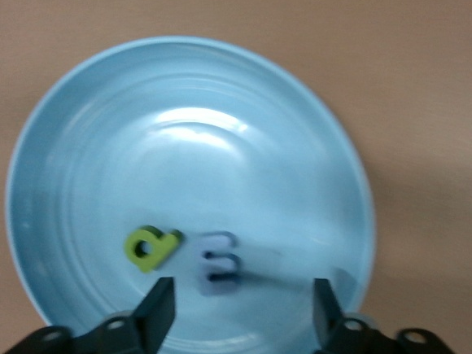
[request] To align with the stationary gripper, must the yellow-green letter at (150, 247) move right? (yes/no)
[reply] Yes.
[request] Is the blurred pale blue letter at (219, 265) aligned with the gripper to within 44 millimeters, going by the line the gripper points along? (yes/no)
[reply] Yes.
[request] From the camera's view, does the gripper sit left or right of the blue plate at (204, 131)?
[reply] Right.
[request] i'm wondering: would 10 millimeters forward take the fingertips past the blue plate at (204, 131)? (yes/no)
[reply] No.
